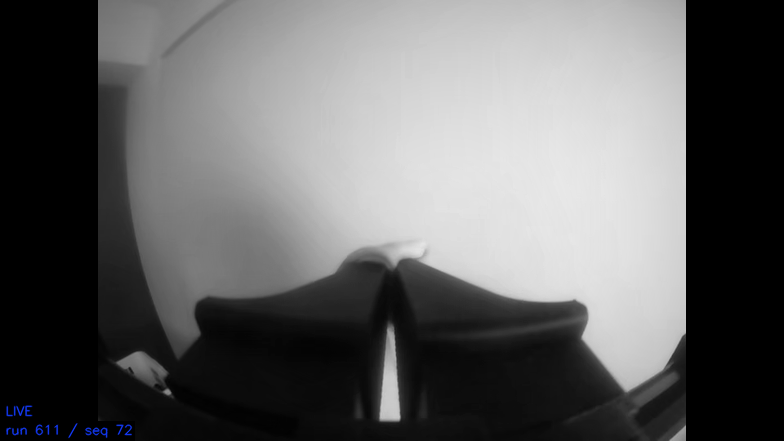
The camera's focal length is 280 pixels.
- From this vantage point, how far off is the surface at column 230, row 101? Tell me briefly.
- The camera is 64.5 cm from the surface at column 230, row 101.
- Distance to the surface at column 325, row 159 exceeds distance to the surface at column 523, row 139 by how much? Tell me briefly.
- Around 13.4 cm, I think.
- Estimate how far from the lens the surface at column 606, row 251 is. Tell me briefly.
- Around 41.6 cm.
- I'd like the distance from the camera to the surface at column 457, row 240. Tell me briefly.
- 50.7 cm or so.
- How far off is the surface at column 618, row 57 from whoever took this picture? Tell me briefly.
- Estimated at 33.2 cm.
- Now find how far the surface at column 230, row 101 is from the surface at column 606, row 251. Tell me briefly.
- Roughly 97.7 cm.
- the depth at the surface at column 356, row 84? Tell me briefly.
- Maybe 51.3 cm.
